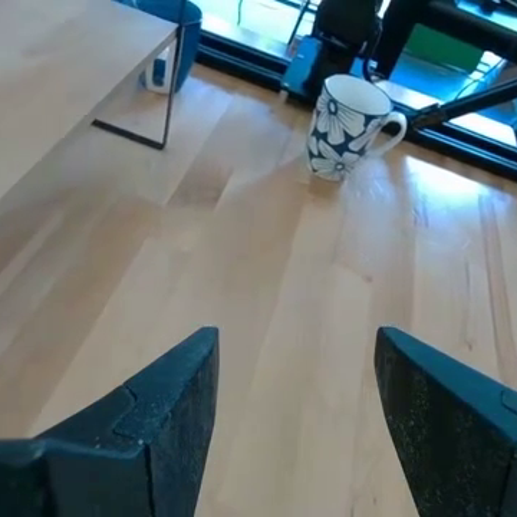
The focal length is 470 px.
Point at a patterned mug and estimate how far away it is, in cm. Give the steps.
Position in the image: (355, 114)
Edge pixels: (339, 180), (371, 85)
Span in the image = sqrt((371 - 339)**2 + (180 - 85)**2) = 100 px
True span ~ 12.1 cm
Depth = focal length * true span / span in the image = 470 * 12.1 / 100 = 56.9 cm
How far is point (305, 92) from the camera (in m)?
0.693
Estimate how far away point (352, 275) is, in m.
0.507
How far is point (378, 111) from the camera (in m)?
0.540
